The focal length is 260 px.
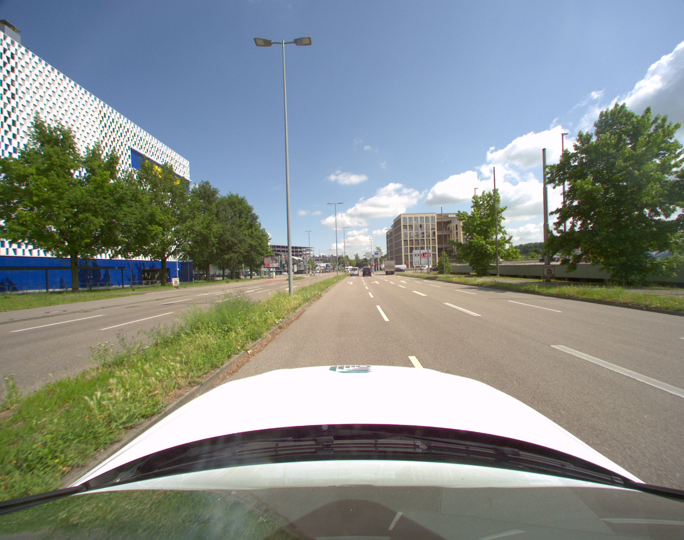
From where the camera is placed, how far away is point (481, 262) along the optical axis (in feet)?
98.3

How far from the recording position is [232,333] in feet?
16.4

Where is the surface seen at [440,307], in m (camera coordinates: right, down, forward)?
(3.61, 1.48, 9.82)

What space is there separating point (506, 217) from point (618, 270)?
15.9 meters

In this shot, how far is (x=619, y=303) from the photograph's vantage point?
30.6 ft

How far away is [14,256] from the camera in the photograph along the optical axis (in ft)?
93.5

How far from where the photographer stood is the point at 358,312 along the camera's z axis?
9001 millimetres

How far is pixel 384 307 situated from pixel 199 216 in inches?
1453

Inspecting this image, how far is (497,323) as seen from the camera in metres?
6.93

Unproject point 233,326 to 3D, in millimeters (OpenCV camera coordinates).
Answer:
(-2408, 1218, 5430)

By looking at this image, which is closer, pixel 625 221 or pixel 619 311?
pixel 619 311

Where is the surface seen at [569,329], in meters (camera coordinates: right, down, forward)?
(5.33, 1.43, 6.12)

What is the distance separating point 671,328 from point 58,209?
33216 millimetres

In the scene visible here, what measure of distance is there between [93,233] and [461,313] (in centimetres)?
2866

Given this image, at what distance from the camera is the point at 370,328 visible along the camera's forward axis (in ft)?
21.5

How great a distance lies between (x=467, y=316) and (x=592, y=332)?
278cm

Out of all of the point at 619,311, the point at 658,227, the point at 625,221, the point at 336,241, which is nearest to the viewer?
the point at 619,311

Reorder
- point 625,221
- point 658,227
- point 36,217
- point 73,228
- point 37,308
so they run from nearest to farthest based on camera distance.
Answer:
point 658,227, point 37,308, point 625,221, point 36,217, point 73,228

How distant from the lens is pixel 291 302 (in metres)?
9.91

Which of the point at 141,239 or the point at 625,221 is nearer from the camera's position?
the point at 625,221

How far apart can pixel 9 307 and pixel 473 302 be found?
23.8 meters

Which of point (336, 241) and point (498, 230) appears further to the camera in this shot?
point (336, 241)

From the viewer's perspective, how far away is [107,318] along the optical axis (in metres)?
10.2
